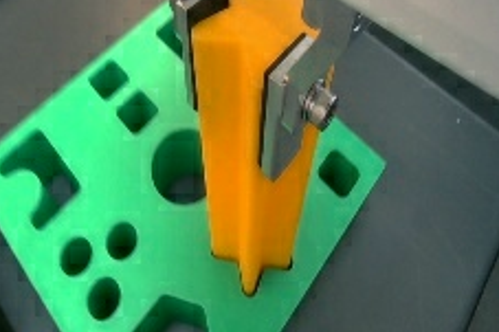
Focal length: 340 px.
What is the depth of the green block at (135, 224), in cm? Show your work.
True size ≈ 23.9 cm
Endpoints: (6, 138), (284, 323)
Apparent size = √((284 - 6)² + (323 - 138)²) = 334 px
Distance from the camera = focal length · true size / apparent size = 340 · 23.9 / 334 = 24.3 cm
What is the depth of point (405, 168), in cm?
32.7
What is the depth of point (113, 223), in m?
0.246
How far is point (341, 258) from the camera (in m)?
0.292
